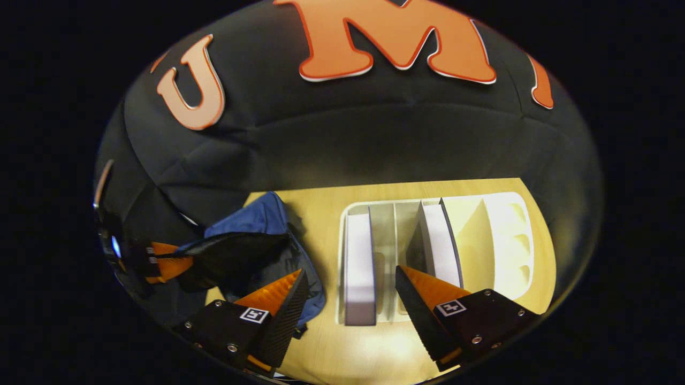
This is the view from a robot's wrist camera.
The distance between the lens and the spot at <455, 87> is 19.0 centimetres.
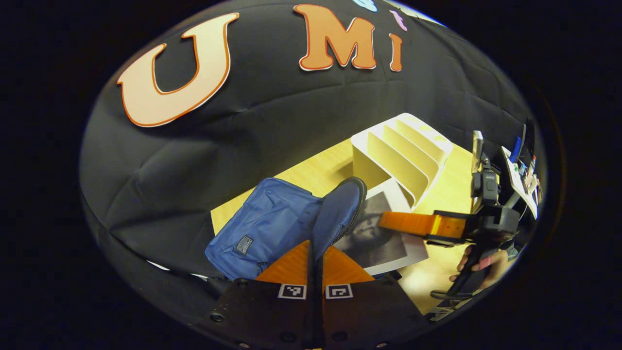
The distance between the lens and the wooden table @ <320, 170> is 59.6 centimetres.
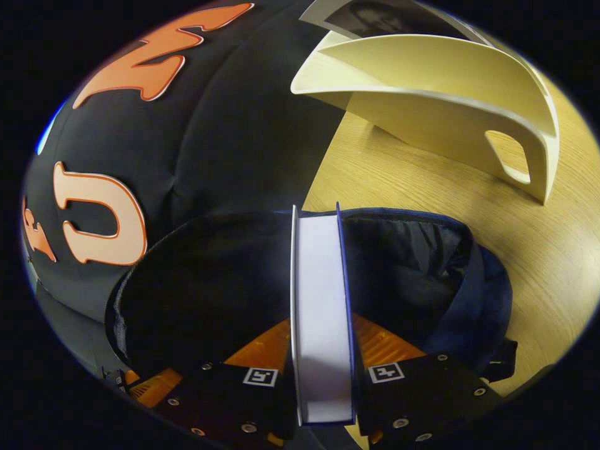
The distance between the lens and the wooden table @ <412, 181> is 21.6 centimetres.
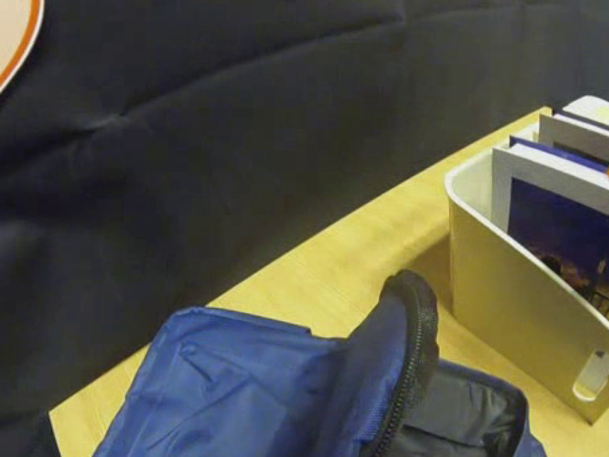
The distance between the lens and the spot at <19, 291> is 33.2 centimetres.
